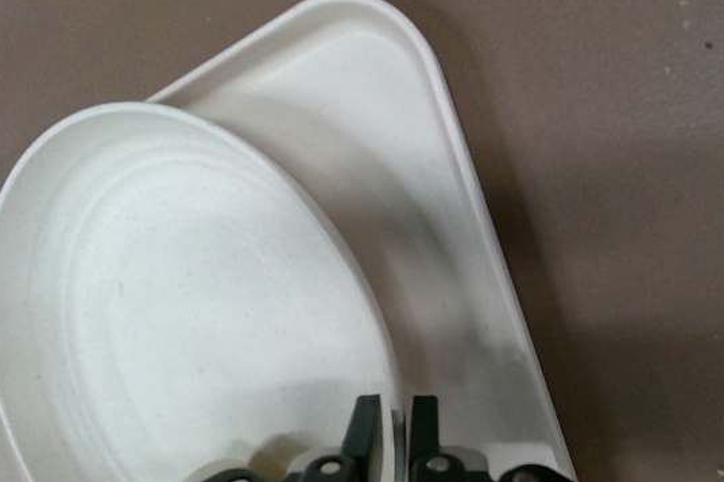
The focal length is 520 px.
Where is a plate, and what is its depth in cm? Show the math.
Pixel: (188, 319)
Edges: (125, 104), (217, 464)
Size in the image = √((217 - 125)² + (464 - 104)²) = 372 px
Real size ≈ 14.1 cm
Distance = focal length · real size / size in the image = 520 · 14.1 / 372 = 19.7 cm
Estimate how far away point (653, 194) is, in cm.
13.8
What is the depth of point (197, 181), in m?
0.182
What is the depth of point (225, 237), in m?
0.185
